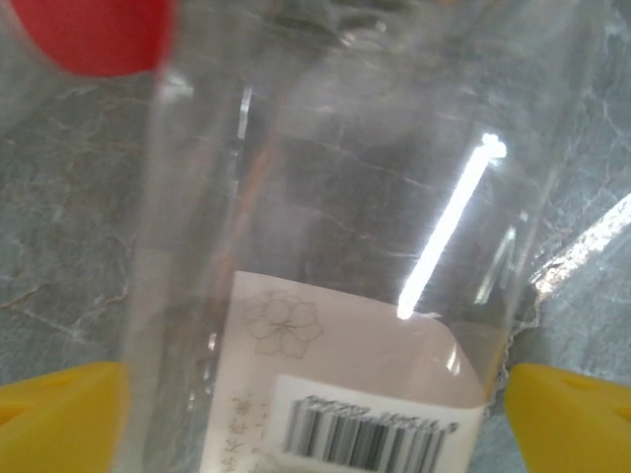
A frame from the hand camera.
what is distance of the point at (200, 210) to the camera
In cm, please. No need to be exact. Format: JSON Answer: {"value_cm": 12}
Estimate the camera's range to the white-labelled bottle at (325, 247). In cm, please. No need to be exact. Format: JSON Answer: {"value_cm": 11}
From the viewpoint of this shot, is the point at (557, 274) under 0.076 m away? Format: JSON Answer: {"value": false}
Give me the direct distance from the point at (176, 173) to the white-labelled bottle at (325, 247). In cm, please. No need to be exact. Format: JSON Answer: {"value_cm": 5}
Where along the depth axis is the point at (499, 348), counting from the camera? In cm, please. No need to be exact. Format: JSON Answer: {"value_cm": 11}
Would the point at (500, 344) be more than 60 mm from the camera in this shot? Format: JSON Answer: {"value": true}
